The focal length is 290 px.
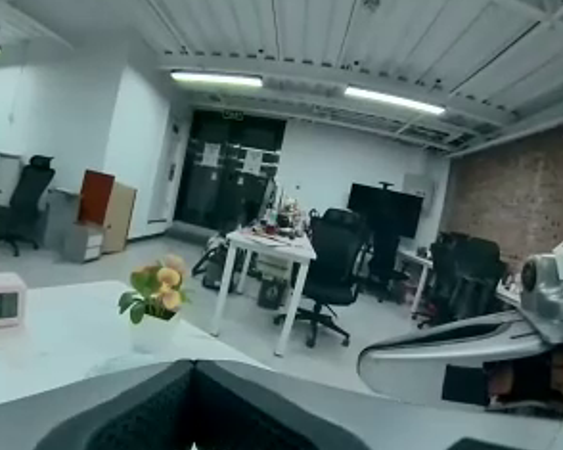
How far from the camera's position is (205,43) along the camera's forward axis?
3.172 m

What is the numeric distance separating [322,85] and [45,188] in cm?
385.2

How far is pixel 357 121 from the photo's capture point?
4.626 metres

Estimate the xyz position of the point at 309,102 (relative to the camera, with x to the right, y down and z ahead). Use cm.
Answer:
(46.3, -178.3, 417.6)

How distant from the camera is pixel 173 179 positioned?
453.1 cm

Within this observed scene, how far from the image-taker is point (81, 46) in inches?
106.45

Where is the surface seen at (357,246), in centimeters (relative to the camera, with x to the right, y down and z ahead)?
(68.8, 18.9, 271.4)

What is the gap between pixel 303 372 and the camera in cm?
189.7

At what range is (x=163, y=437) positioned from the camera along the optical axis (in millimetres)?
77

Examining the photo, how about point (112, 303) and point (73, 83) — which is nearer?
point (112, 303)

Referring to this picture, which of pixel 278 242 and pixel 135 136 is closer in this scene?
pixel 278 242

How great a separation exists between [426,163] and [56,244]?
5554 mm

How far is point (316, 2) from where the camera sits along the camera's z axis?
2.303 meters

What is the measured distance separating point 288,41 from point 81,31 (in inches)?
103.32

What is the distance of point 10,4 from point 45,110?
137.8cm

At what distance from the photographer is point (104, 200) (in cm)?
278.2

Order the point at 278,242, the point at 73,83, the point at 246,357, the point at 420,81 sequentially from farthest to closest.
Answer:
the point at 420,81, the point at 73,83, the point at 278,242, the point at 246,357

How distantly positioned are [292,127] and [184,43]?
2.199m

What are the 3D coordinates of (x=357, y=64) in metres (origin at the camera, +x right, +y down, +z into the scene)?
(0.982, -1.889, 3.311)

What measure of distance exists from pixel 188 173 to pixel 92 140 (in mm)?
1992

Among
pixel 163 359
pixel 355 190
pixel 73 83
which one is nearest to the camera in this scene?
pixel 163 359

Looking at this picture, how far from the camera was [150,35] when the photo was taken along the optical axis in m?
2.917

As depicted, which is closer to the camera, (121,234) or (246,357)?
(246,357)
